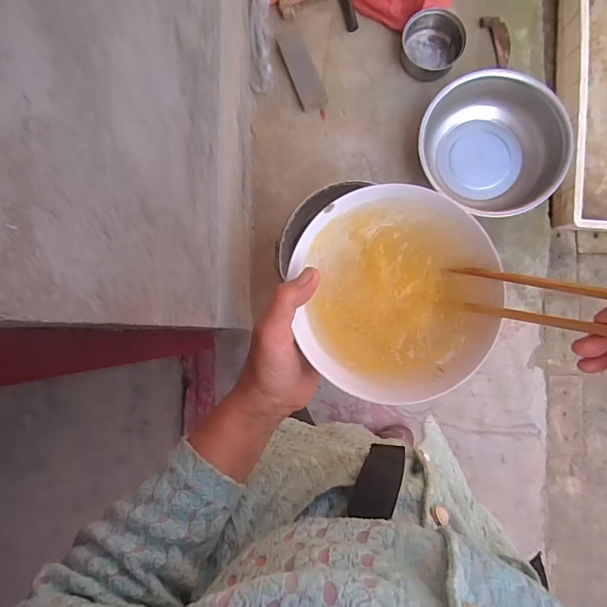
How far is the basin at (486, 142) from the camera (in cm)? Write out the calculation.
Edges: (417, 142), (573, 142)
True span ≈ 42.3 cm
Span in pixels = 573 - 417 = 156 px
Focal length ≈ 430 px
Distance from the camera = focal length * true span / span in pixels = 430 * 42.3 / 156 = 116.6 cm
